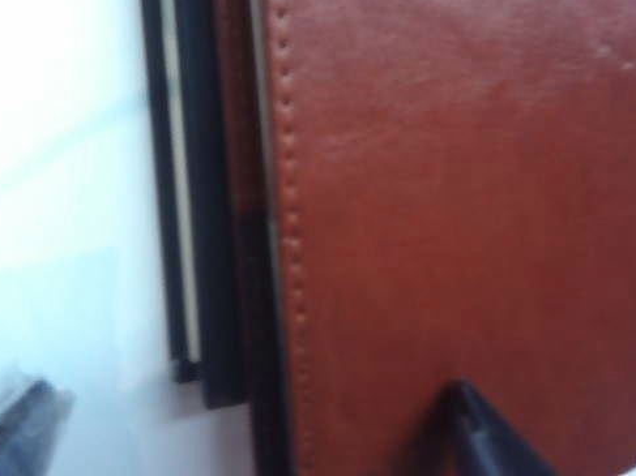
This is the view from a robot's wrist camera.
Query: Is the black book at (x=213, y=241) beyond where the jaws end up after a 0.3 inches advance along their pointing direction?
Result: Yes.
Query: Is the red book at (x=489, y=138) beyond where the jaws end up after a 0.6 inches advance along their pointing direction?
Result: Yes.
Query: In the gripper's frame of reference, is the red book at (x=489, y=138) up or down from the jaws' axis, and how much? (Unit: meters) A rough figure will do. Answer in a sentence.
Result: The TCP, moving up or down in the tool frame to center on the red book at (x=489, y=138), needs to go 0.03 meters up.
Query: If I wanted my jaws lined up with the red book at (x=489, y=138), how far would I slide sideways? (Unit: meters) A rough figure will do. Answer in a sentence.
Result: For the fingers to line up with the red book at (x=489, y=138), the hand should shift 0.04 meters right.
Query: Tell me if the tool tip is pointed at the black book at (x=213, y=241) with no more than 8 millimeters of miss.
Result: No.
